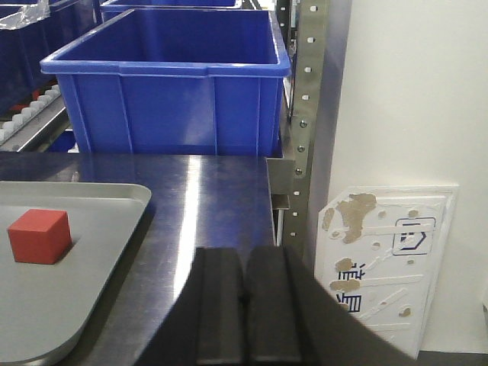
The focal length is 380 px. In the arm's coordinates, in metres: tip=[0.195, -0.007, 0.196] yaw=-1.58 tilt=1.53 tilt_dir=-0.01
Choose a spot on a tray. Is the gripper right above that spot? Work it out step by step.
Tray: at (114, 229)
Going straight down, the gripper lands at: (244, 264)
Offset right in the picture ~ -0.134 m
Offset up in the picture ~ 0.235 m
Picture right, in the arm's axes = (cos(yaw), sin(yaw)) = (cos(-1.58), sin(-1.58)) = (-0.009, -1.000)
Picture up, in the arm's axes = (-sin(yaw), cos(yaw)) = (1.000, -0.009)
Move = offset right * picture right + offset up * picture up = -0.134 * (-0.009, -1.000) + 0.235 * (1.000, -0.009) = (0.236, 0.132) m
Goal = tip + move = (0.195, -0.007) + (0.236, 0.132) = (0.431, 0.125) m
Distance to move = sqrt(0.236**2 + 0.132**2) = 0.270 m
Lined up (within 0.02 m)? 0.270 >= 0.02, so no
